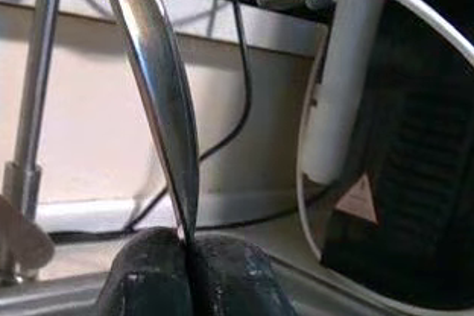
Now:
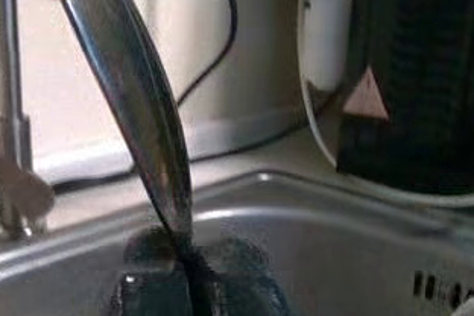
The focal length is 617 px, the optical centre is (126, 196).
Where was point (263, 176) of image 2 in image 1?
hidden
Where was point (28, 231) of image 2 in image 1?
[19, 279]
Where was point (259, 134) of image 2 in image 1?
[250, 213]
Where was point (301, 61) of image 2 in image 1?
[300, 152]
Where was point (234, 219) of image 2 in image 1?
hidden
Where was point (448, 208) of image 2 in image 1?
out of view
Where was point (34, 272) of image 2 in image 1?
out of view
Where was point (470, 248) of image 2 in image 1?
out of view
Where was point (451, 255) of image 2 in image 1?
out of view
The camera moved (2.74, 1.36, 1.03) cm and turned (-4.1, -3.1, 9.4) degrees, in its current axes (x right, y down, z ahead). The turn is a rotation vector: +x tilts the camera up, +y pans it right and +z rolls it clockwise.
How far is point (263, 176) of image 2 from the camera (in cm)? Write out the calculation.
Match in image 1: hidden, so can't triangulate
Depth: about 60.2 cm
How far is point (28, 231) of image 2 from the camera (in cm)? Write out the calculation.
Match in image 1: (19, 279)
Lens distortion: small
Without the rotation = (19, 279) rotated by (4.1, 3.1, -9.4) degrees = (65, 248)
Disparity in x = 65 - 28 = 37 px
Pixels from centre = 65 - 126 = -61 px
Depth = (focal length * move right - pixels from centre * move ahead) / disparity = (617 * 2.74 - (-61) * 1.03) / 37 = (1690.58 - (-62.83)) / 37 = 1753.41 / 37 = 47.4 cm
